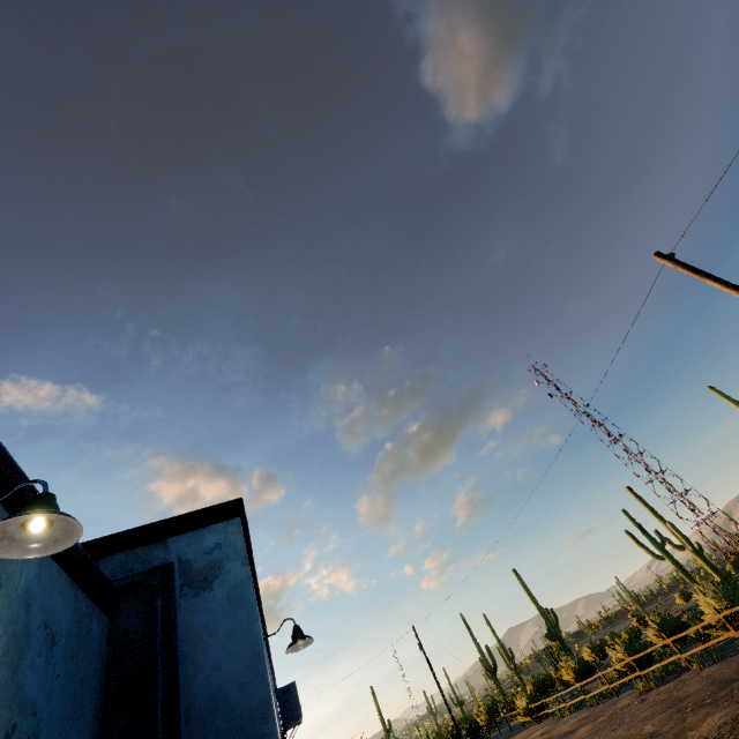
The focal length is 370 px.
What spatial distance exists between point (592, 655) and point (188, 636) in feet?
144

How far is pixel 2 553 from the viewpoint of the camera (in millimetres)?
2207

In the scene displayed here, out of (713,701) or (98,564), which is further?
(713,701)

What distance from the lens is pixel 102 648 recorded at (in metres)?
4.05

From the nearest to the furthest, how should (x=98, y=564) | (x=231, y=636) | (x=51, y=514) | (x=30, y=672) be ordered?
1. (x=51, y=514)
2. (x=30, y=672)
3. (x=231, y=636)
4. (x=98, y=564)

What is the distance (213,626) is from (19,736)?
2060 mm

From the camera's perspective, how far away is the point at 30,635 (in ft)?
9.39

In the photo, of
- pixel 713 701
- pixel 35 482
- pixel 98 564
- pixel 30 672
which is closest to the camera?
pixel 35 482

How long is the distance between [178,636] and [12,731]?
1.87 metres

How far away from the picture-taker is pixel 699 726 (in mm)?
6387

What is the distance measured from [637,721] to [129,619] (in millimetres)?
11988

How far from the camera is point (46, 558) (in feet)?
10.8

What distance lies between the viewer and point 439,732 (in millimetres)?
68125

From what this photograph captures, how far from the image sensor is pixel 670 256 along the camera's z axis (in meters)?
9.66

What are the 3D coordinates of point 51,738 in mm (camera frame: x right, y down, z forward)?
(-2485, 2882, 2887)

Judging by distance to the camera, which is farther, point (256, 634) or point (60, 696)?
point (256, 634)

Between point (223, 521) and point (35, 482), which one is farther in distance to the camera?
point (223, 521)

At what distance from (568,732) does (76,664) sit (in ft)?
57.7

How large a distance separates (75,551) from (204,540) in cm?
177

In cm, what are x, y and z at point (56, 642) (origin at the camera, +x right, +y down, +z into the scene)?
(-271, 236, 319)

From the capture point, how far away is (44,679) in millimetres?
2936

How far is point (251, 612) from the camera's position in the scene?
4.61 m

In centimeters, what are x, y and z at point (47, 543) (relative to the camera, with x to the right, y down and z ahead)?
(-204, 110, 235)
